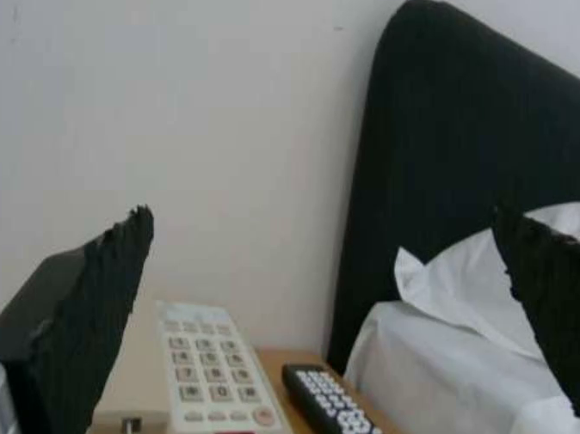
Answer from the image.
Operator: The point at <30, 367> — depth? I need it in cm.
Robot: Depth: 6.9 centimetres.
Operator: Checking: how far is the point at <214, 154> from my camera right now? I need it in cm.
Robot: Roughly 53.6 centimetres from the viewpoint.
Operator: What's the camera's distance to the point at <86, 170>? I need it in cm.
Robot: Somewhere near 47.5 centimetres.
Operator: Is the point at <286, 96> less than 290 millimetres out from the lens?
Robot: Nope
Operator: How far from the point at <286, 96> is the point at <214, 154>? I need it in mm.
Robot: My estimate is 116 millimetres.
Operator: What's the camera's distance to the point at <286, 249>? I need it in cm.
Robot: Roughly 59.2 centimetres.
